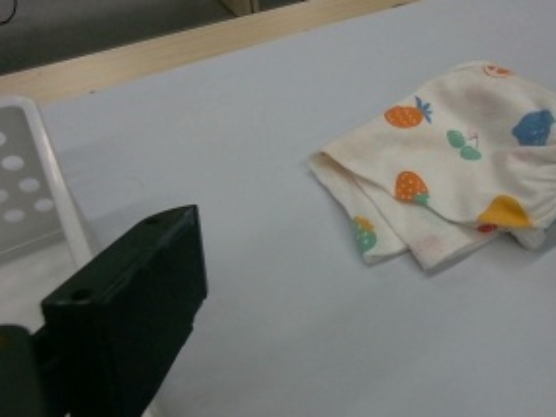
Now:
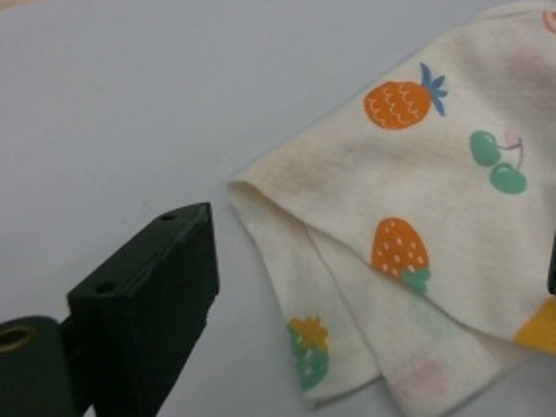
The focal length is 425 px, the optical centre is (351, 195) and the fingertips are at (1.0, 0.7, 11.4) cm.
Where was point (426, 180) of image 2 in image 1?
[423, 154]
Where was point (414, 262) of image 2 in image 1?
[420, 190]
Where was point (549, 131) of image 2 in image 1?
[490, 126]
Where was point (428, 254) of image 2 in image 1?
[427, 187]
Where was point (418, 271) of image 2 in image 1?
[422, 194]
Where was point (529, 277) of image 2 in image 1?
[483, 194]
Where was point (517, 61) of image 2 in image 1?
[470, 91]
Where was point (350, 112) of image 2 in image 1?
[379, 120]
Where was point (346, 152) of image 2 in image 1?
[377, 140]
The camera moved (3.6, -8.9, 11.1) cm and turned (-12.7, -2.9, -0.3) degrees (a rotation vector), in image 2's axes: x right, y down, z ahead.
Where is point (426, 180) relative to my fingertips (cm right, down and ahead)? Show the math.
In image 1: (423, 154)
Lens distortion: small
With the camera's turn undone = (423, 154) rotated by (12.7, 2.9, 0.3) degrees = (450, 55)
Shift in y = 55 − 180 = -125 px
Pixels from centre = 55 − 195 = -140 px
Depth = (focal length × move down − pixels from centre × move ahead) / shift = (425 × (-8.9) − (-140) × 11.1) / (-125) = (-3782.5 − (-1554)) / (-125) = -2228.5 / (-125) = 17.8 cm
Right of the camera = (x − centre x) × depth / focal length = (426 − 351) × 17.8 / 425 = 3.1 cm
Down from the camera = (y − centre y) × depth / focal length = (180 − 195) × 17.8 / 425 = -0.6 cm
From the fingertips = (right, down, depth) − fingertips = (3.1, -0.6, 17.8) − (1.0, 0.7, 11.4) = (2.1, -1.3, 6.4) cm
Would the fingertips close on that exact spot? no
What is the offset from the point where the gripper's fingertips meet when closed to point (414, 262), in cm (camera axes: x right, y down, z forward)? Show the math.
In image 1: (420, 190)
Lens distortion: small
With the camera's turn undone = (420, 190) rotated by (12.7, 2.9, 0.3) degrees = (445, 94)
Shift in y = 94 − 262 = -168 px
Pixels from centre = 94 − 195 = -101 px
Depth = (focal length × move down − pixels from centre × move ahead) / shift = (425 × (-8.9) − (-101) × 11.1) / (-168) = (-3782.5 − (-1121.1)) / (-168) = -2661.4 / (-168) = 15.8 cm
Right of the camera = (x − centre x) × depth / focal length = (414 − 351) × 15.8 / 425 = 2.3 cm
Down from the camera = (y − centre y) × depth / focal length = (262 − 195) × 15.8 / 425 = 2.5 cm
From the fingertips = (right, down, depth) − fingertips = (2.3, 2.5, 15.8) − (1.0, 0.7, 11.4) = (1.3, 1.8, 4.4) cm
Would the fingertips close on that exact spot? no
